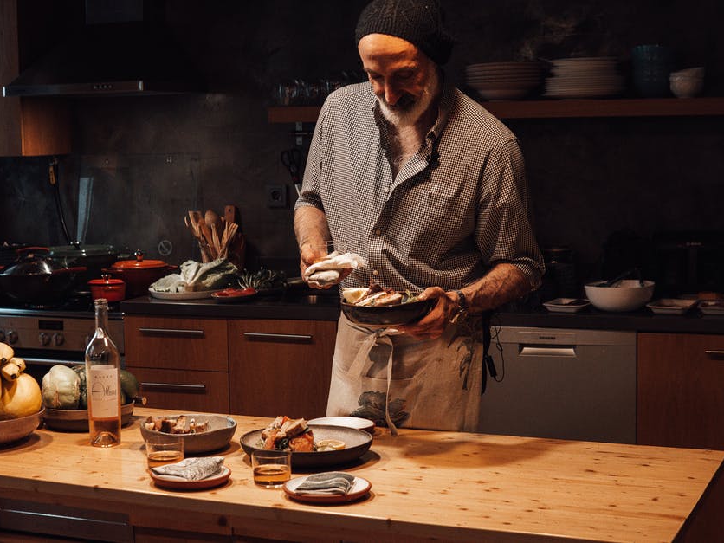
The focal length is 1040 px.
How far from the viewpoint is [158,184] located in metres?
4.89

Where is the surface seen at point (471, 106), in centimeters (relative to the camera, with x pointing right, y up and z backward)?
(27, 40, -255)

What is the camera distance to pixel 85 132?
499 cm

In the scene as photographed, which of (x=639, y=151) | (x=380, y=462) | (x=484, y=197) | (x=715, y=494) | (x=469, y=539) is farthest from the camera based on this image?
(x=639, y=151)

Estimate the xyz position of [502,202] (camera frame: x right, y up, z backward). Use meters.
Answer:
(0.33, 0.16, -2.47)

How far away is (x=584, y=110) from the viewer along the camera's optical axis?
3.99 m

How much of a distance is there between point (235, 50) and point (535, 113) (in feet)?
4.80

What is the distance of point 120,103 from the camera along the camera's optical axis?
4.91 meters

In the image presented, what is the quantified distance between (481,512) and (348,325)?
3.14 feet

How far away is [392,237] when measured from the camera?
8.25 ft

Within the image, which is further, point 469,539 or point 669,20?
point 669,20

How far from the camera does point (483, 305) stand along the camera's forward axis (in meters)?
2.37

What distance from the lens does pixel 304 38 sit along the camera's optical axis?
458 centimetres

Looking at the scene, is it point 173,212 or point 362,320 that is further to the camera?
point 173,212

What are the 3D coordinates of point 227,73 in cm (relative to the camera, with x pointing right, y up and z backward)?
(-61, 90, -473)

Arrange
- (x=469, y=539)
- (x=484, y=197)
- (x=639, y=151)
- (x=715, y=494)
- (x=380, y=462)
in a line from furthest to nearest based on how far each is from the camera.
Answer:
(x=639, y=151) > (x=715, y=494) > (x=484, y=197) > (x=380, y=462) > (x=469, y=539)

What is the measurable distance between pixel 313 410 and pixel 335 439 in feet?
6.11

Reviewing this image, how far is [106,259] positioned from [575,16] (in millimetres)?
2270

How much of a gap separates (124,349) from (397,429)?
214 cm

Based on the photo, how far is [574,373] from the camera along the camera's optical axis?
3.67m

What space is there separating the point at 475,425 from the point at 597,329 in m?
1.17

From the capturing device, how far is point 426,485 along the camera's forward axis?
1.93 m

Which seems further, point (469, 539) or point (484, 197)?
point (484, 197)
